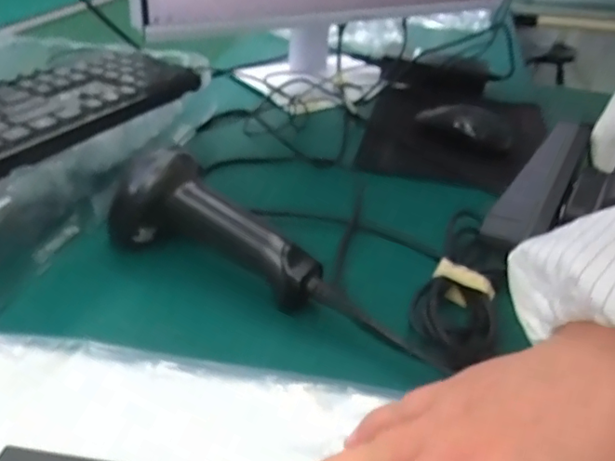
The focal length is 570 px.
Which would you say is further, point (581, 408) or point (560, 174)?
point (560, 174)

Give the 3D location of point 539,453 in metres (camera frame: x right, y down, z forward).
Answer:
(0.074, 0.071, 0.177)

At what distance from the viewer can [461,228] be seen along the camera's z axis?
0.45m

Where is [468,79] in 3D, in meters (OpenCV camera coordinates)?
(0.213, -0.200, 0.743)

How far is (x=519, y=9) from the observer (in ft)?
4.20

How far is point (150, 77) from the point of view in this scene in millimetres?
518

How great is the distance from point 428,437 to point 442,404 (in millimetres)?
14

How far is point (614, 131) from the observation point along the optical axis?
24.8 cm

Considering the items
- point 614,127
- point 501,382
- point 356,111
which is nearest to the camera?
point 501,382

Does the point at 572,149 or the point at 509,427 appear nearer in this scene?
the point at 509,427

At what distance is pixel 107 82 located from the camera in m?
0.51

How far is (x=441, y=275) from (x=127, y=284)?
0.24m

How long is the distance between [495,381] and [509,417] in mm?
20

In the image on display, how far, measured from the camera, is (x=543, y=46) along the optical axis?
5.801 feet

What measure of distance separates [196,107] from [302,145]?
13.5 centimetres

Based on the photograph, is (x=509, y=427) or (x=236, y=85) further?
(x=236, y=85)

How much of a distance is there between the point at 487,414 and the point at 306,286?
0.18 metres

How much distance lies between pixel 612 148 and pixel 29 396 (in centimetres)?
30.2

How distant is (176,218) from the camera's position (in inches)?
16.31

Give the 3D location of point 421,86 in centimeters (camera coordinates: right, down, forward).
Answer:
(15.1, -18.9, 74.2)

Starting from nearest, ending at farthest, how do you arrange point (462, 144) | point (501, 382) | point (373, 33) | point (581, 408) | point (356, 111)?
point (581, 408) < point (501, 382) < point (462, 144) < point (356, 111) < point (373, 33)

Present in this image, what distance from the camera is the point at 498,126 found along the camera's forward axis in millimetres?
591

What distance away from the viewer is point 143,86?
50.1 centimetres
